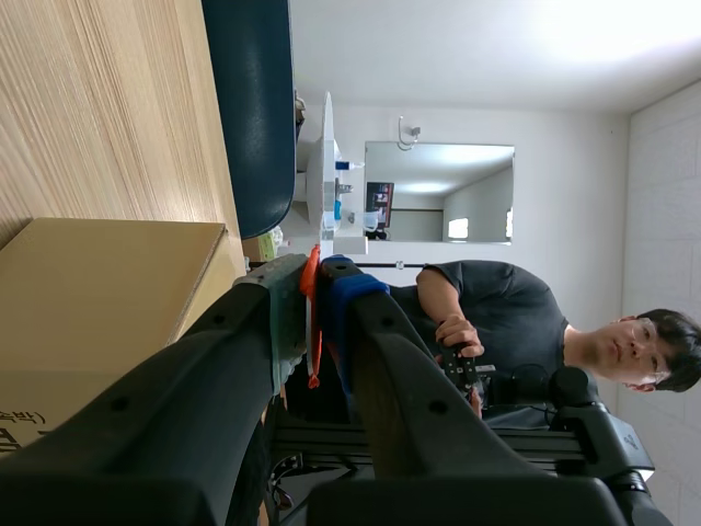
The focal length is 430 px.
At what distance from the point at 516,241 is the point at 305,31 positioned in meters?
1.672

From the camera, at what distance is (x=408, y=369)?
0.074 meters

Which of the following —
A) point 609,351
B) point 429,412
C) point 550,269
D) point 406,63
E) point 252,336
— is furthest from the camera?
point 550,269

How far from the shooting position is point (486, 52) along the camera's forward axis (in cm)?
193.7

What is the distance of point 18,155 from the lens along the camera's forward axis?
8.35 inches

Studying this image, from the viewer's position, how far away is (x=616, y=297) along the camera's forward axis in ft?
8.437

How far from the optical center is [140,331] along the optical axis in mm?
165

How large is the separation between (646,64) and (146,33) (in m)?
2.326

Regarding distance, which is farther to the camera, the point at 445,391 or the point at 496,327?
the point at 496,327

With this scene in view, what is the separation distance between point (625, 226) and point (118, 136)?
288.3 centimetres

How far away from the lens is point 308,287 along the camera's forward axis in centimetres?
11.3

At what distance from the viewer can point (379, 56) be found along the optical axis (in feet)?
6.694

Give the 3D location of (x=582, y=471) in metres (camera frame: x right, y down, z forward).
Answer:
(0.441, 0.415, 0.831)

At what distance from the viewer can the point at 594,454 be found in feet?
2.710

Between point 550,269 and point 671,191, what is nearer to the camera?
point 671,191

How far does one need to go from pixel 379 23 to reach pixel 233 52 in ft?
4.859

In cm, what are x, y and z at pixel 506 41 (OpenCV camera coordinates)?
(64.4, -94.6, 183.1)

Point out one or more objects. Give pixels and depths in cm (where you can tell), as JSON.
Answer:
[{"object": "handle", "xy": [312, 318]}, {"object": "person", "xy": [515, 318], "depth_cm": 105.4}, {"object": "box", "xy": [100, 297], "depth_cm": 17.7}]
